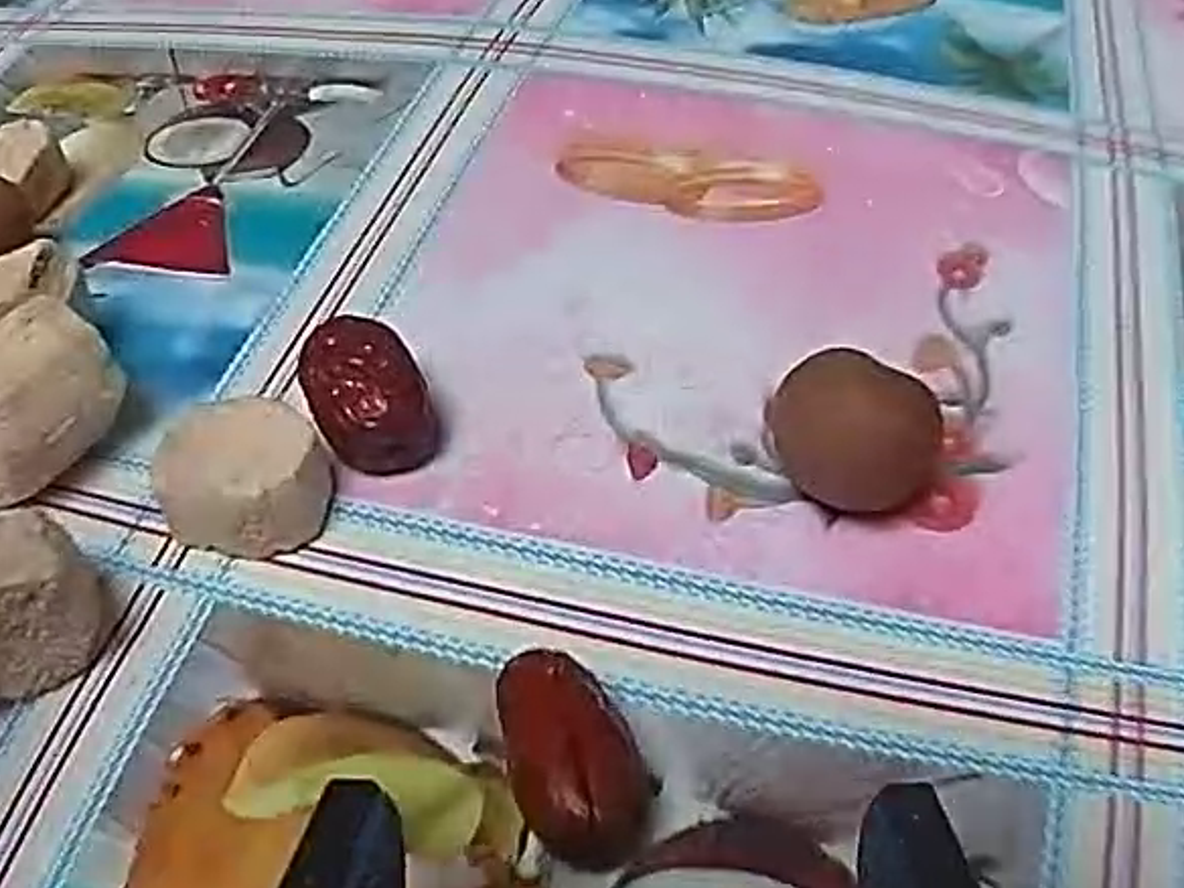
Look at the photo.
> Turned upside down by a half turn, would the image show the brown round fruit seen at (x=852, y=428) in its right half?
No
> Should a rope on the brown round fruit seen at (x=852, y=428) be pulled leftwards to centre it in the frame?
Yes
